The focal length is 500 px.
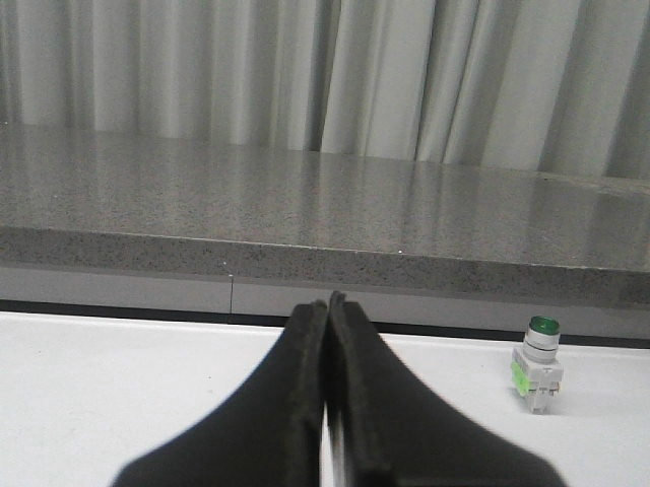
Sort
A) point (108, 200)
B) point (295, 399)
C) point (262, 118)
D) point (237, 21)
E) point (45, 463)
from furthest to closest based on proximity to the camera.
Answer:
point (262, 118) > point (237, 21) > point (108, 200) > point (45, 463) > point (295, 399)

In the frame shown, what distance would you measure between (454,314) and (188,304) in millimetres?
294

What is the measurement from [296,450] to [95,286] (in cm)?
52.9

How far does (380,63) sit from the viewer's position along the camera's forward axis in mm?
1091

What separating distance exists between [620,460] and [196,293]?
0.414m

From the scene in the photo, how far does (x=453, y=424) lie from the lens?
6.8 centimetres

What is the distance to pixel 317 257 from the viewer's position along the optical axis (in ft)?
1.717

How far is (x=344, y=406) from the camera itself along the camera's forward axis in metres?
0.084

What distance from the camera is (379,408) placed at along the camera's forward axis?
0.072m

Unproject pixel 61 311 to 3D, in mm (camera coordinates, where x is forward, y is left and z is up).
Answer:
(539, 284, -98)

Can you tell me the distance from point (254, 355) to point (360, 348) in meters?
0.421

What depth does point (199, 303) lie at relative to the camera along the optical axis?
546 mm

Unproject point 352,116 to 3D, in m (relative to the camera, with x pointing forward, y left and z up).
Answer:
(1.139, -0.062, 0.240)

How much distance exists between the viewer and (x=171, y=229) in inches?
21.01

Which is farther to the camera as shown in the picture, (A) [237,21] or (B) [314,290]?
(A) [237,21]

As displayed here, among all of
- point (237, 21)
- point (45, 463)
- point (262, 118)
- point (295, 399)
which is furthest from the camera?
point (262, 118)

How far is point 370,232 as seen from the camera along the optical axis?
0.586 meters

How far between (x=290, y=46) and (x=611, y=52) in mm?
718

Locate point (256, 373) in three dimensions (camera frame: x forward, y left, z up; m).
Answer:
(0.087, 0.012, -0.027)

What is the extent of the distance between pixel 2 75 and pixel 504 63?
110.9cm

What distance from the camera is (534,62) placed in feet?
3.700

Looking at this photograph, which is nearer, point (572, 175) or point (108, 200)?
point (108, 200)

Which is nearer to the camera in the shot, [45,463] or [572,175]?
[45,463]
